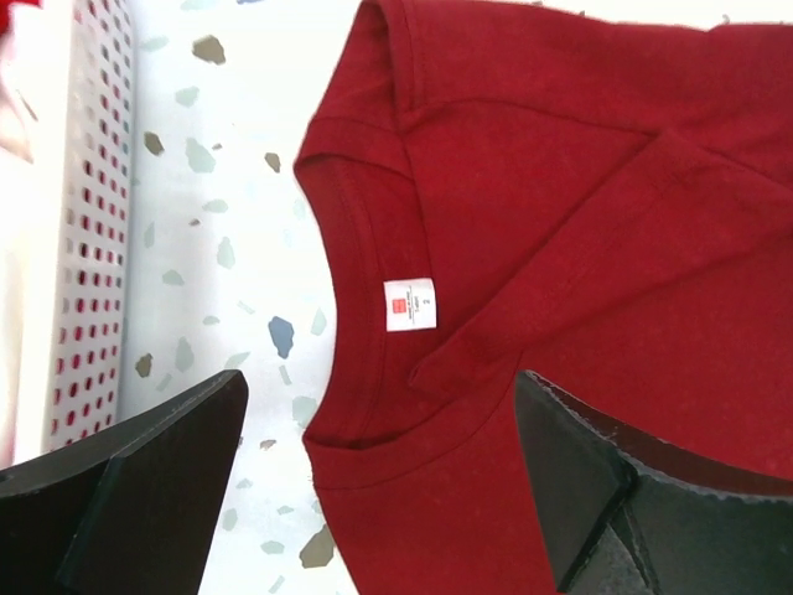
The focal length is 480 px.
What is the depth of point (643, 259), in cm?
23.7
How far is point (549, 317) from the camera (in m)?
0.230
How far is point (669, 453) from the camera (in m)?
0.084
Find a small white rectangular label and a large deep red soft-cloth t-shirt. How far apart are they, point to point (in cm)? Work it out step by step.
Small white rectangular label: at (411, 304), depth ≈ 24.3 cm
Large deep red soft-cloth t-shirt: at (582, 176), depth ≈ 24.4 cm
Gap across the image ≈ 10.8 cm
Depth gap = 24.4 − 24.3 = 0.1 cm
Total distance = √(gap across the image² + depth gap²) = √(10.8² + 0.1²) = 10.8 cm
